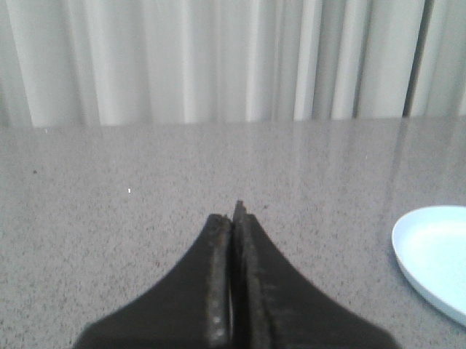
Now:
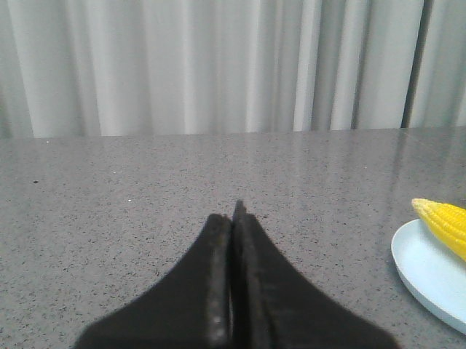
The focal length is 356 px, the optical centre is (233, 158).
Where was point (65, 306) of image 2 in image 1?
[65, 297]
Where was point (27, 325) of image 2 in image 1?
[27, 316]
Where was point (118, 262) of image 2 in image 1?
[118, 252]
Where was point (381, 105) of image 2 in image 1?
[383, 94]
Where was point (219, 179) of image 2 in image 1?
[219, 170]
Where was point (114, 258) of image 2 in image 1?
[114, 249]
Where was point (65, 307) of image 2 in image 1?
[65, 298]
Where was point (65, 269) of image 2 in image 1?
[65, 260]
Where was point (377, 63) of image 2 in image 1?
[379, 51]
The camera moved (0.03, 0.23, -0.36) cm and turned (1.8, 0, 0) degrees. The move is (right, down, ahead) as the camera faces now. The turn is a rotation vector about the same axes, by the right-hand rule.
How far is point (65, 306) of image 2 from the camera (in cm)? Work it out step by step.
Same point in image 1: (65, 297)
Lens distortion: small
Without the rotation = (65, 297) rotated by (-1.8, 0, 0) degrees = (63, 310)
Shift in y = 310 - 306 = 4 px, too small to triangulate
Depth by eye ≈ 32.4 cm
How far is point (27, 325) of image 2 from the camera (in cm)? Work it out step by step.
Same point in image 1: (27, 316)
Lens distortion: small
Without the rotation = (27, 316) rotated by (-1.8, 0, 0) degrees = (24, 330)
Shift in y = 330 - 325 = 5 px, too small to triangulate
Depth by eye ≈ 30.4 cm
